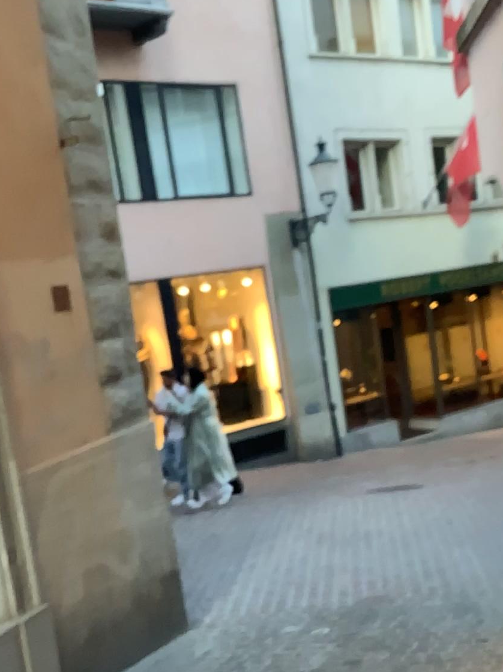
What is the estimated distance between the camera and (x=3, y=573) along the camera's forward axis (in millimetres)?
4607

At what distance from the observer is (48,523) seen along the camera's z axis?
4.94 m

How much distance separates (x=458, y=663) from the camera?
15.2ft

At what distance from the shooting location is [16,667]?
448 cm

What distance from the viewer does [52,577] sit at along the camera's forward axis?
4.90 meters
